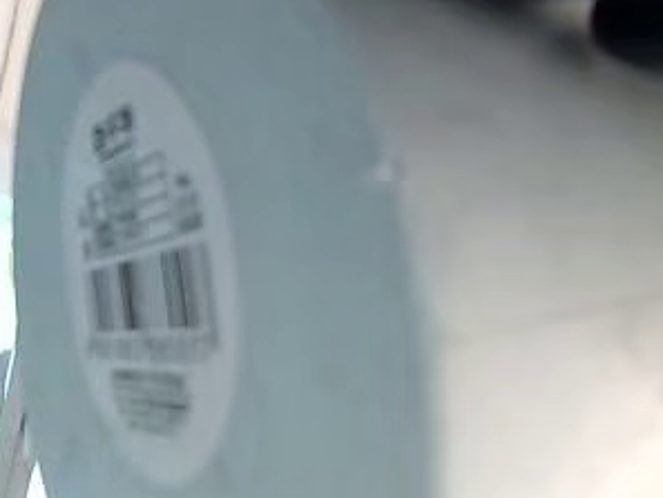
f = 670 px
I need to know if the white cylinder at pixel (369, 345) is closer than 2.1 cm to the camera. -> no
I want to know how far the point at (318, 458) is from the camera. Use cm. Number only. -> 5.9
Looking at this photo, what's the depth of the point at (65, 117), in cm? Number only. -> 8.3
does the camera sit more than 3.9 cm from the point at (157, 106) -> yes
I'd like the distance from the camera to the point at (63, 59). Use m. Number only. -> 0.081
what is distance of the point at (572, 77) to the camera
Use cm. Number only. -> 5.8
